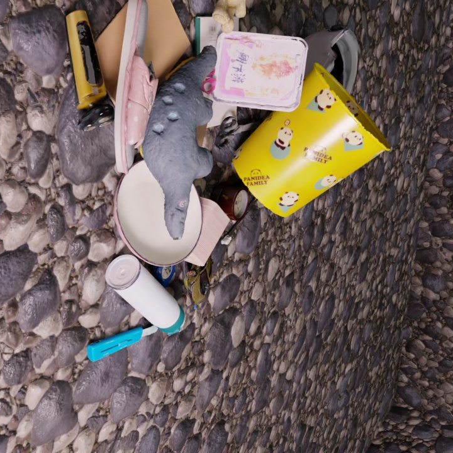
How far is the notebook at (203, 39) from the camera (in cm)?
113.8
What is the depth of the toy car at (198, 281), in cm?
118.5
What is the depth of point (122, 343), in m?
1.068
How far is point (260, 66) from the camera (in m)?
1.086
